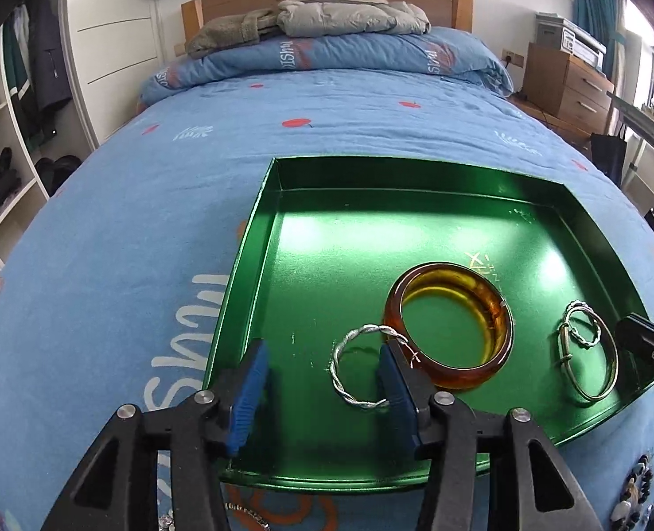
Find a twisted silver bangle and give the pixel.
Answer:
(349, 362)

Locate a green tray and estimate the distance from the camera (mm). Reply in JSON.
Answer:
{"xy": [247, 255], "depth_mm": 149}

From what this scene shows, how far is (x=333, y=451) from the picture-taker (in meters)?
0.102

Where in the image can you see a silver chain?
[266, 527]

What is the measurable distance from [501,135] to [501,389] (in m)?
0.474

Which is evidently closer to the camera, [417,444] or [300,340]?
[417,444]

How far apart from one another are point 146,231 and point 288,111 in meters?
0.327

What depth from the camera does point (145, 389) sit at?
119 mm

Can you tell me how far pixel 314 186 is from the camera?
9.07 inches

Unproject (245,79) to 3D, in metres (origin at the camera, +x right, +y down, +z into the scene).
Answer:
(-0.278, -0.647, 0.755)

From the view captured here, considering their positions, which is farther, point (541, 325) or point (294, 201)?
point (294, 201)

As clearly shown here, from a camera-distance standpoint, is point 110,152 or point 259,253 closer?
point 259,253

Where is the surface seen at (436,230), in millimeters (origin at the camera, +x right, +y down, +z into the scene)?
(84, -28, 198)

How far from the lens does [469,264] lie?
175mm

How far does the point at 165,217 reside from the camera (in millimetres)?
226

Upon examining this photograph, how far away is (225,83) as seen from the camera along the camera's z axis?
74.9 centimetres

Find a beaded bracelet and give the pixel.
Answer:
[632, 503]

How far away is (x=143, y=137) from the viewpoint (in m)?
0.438

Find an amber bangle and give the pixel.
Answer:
(449,322)

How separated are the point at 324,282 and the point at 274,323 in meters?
0.041

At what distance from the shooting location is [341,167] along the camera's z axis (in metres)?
0.218

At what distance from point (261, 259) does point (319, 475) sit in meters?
0.131
